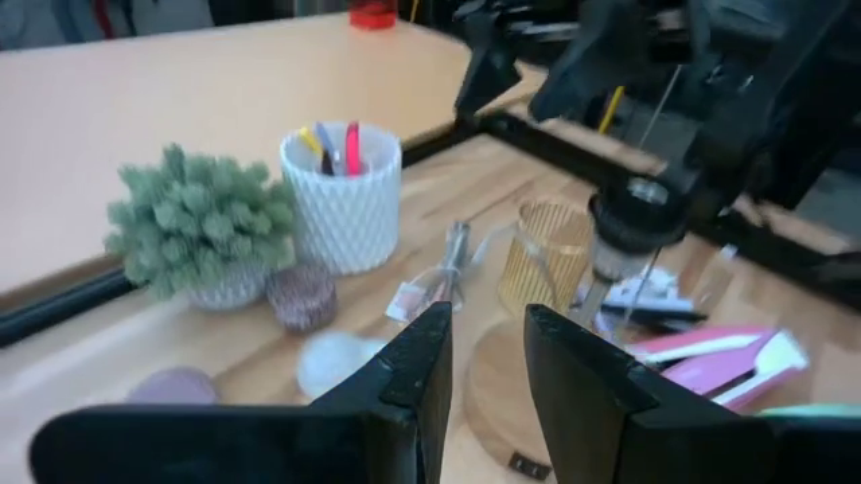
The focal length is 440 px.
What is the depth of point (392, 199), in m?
0.44
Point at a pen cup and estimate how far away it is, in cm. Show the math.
Pixel: (341, 195)
Edges: (296, 205), (398, 195)
Size in pixels = √((398 − 296)² + (205 − 195)²) = 102 px
Physical size ≈ 10.1 cm
Depth = focal length × physical size / size in pixels = 440 × 10.1 / 102 = 43.6 cm
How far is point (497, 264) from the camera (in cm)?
52.0
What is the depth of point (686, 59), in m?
0.25
